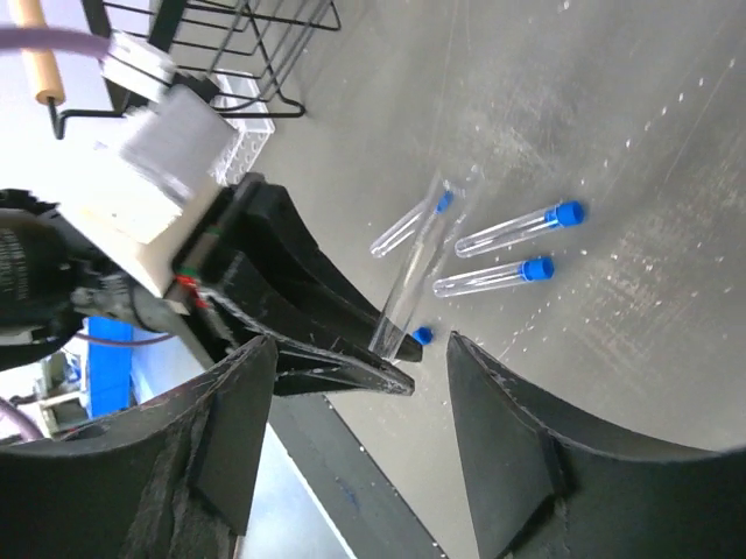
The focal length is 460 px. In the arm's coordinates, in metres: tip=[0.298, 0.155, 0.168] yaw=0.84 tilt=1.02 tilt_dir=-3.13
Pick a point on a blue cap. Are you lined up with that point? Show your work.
Blue cap: pixel (534, 270)
Where the gripper would land if lowered vertically: (572, 284)
Error right in the picture ≈ -0.018 m
Error up in the picture ≈ 0.007 m
Picture right, in the arm's axes = (cos(yaw), sin(yaw)) = (cos(0.84), sin(0.84)) = (0.667, 0.745)
Picture up, in the arm's axes = (-sin(yaw), cos(yaw)) = (-0.745, 0.667)
Move = error right * picture right + error up * picture up = -0.018 * (0.667, 0.745) + 0.007 * (-0.745, 0.667) = (-0.017, -0.009) m
Target = tip + move = (0.298, 0.155) + (-0.017, -0.009) = (0.281, 0.146) m
Length of the move = sqrt((-0.017)^2 + (-0.009)^2) = 0.019 m
Lined up (within 0.02 m)? 0.019 < 0.02, so yes
